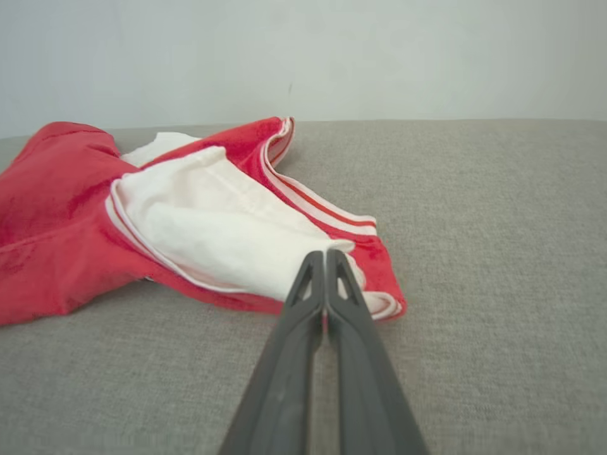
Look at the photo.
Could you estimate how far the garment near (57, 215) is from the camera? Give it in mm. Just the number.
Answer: 217
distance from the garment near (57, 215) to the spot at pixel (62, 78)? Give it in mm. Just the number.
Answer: 545
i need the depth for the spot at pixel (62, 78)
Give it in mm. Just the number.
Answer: 609
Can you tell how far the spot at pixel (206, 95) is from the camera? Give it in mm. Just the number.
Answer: 567
